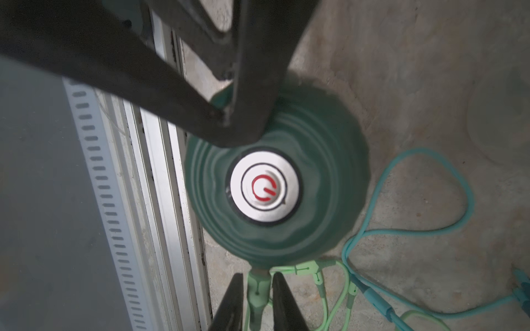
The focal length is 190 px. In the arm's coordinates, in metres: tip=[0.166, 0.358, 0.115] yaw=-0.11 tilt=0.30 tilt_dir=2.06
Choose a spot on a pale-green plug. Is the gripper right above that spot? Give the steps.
Pale-green plug: at (257, 289)
Going straight down, the gripper lands at: (257, 281)
Gap right in the image ≈ 0.002 m
Gap up in the image ≈ 0.006 m (as if seen from straight overhead; perspective puts the point's pixel below the landing spot)
Image right, in the arm's axes = (cos(yaw), sin(yaw)) = (cos(-0.11), sin(-0.11)) = (0.994, -0.110)
Image up, in the arm's axes = (-sin(yaw), cos(yaw)) = (0.110, 0.994)
Move = gap right × image right + gap up × image up = 0.002 × (0.994, -0.110) + 0.006 × (0.110, 0.994) = (0.003, 0.006) m
Target = tip + move = (0.166, 0.358) + (0.003, 0.006) = (0.169, 0.364) m
Length of the move = √(0.003² + 0.006²) = 0.007 m
Lined up (within 0.02 m)? 0.007 < 0.02, so yes
